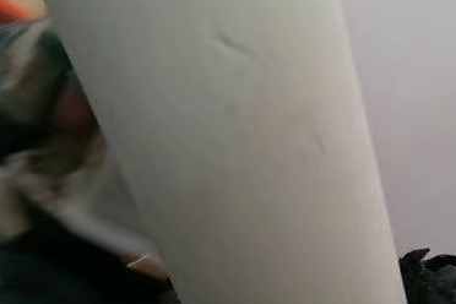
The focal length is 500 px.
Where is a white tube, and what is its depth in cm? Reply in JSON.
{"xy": [209, 48], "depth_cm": 5.3}
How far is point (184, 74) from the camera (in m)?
0.05
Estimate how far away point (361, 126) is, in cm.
5.8
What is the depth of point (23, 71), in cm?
94.9
